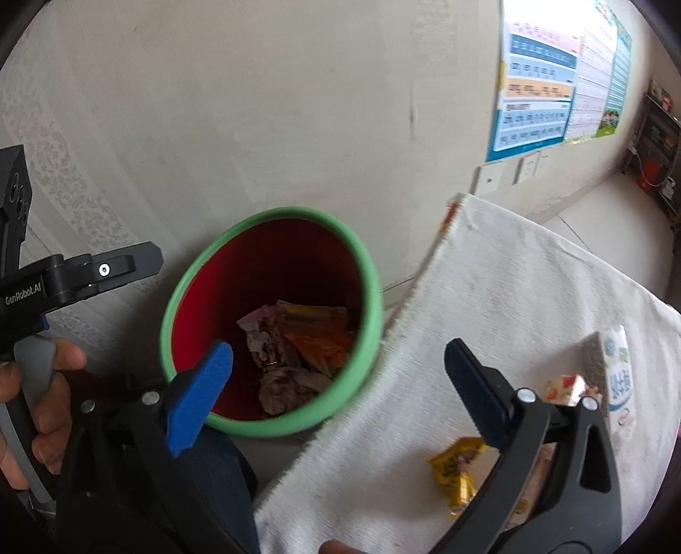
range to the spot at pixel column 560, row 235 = 0.783 metres.
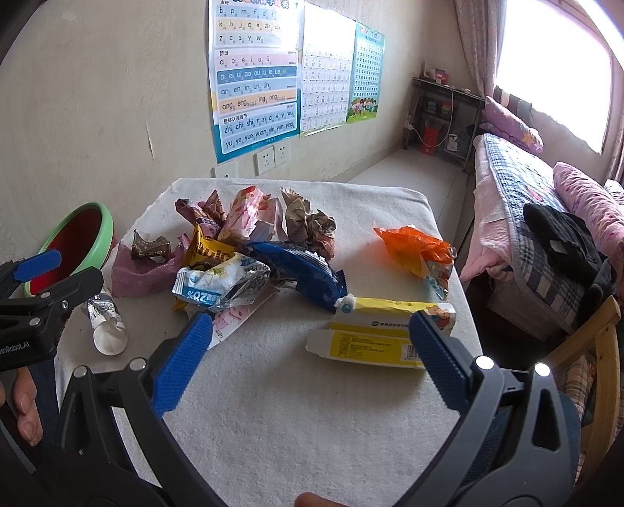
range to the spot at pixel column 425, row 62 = 1.666 metres.
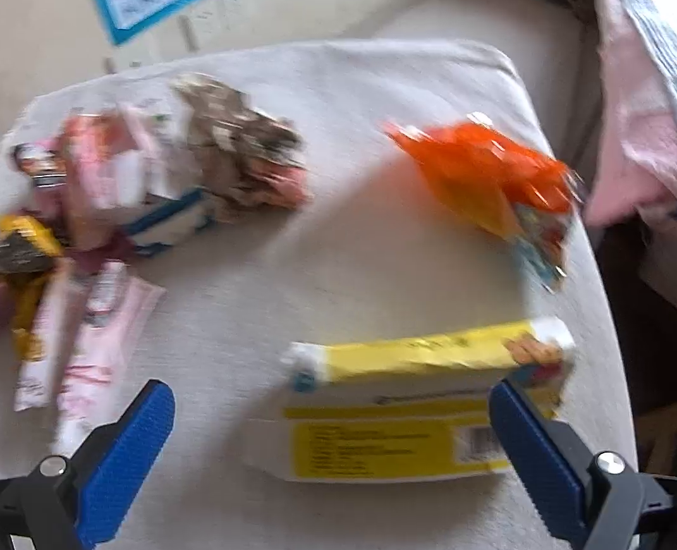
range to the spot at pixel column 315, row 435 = 0.151 metres.
